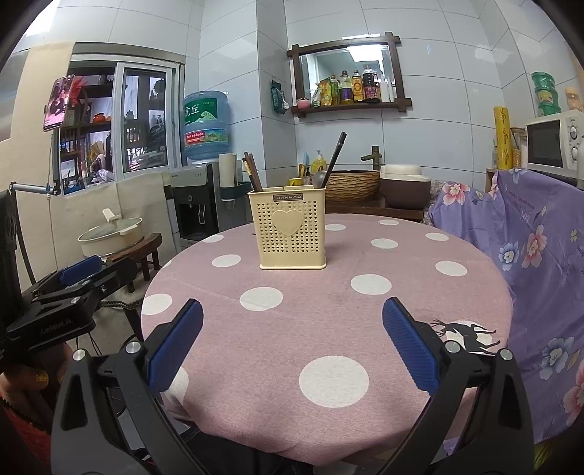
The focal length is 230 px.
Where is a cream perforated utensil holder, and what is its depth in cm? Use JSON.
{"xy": [288, 215], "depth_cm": 40.3}
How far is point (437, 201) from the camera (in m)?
0.810
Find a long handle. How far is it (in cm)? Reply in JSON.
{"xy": [335, 157], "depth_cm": 36.6}
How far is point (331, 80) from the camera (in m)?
1.130
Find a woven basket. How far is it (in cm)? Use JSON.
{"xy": [356, 185], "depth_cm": 98.5}
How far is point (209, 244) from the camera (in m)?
0.617
